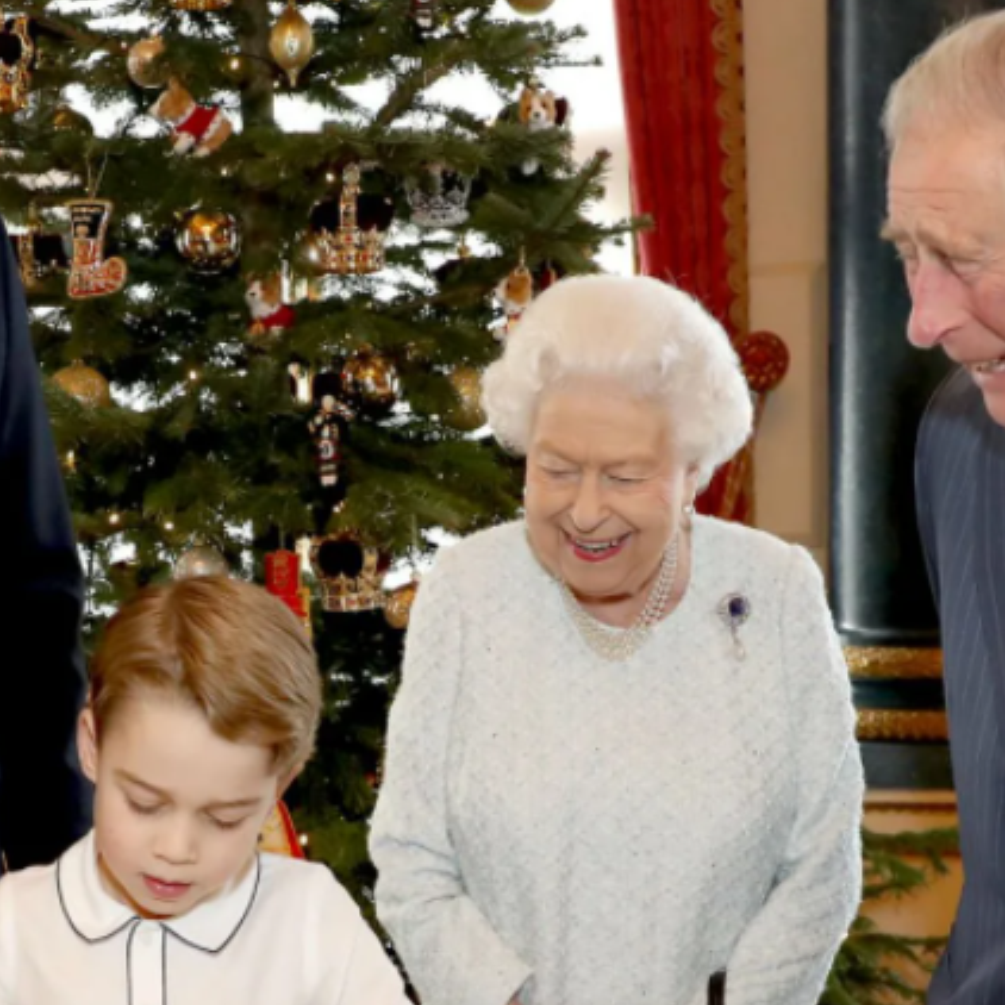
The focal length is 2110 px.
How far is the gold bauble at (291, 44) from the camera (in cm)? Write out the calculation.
Opposite edges: (293, 4), (293, 85)
Actual size ~ 13.0 cm
Size in pixels = 85 - 4 = 81 px
Distance from the camera = focal length * actual size / size in pixels = 2110 * 13.0 / 81 = 338.6 cm
